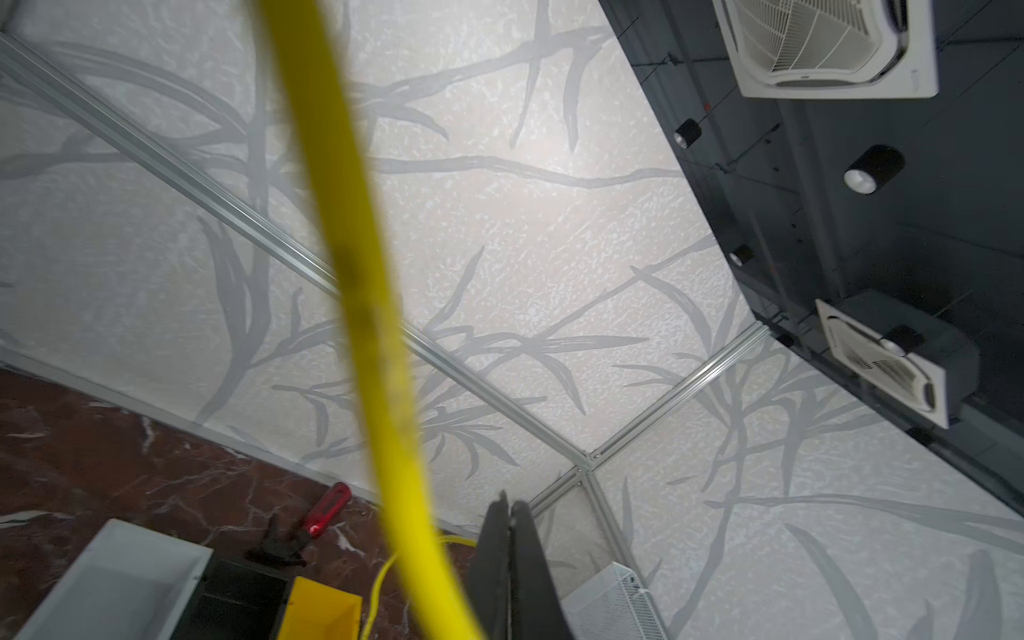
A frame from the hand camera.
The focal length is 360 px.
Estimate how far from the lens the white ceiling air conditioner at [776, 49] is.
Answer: approx. 1.741 meters
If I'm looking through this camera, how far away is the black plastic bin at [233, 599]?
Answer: approx. 0.537 meters
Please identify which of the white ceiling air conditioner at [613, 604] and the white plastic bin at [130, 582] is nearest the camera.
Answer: the white plastic bin
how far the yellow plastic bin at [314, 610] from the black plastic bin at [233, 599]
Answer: approx. 0.120 meters
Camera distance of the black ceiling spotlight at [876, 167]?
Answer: approx. 1.702 meters
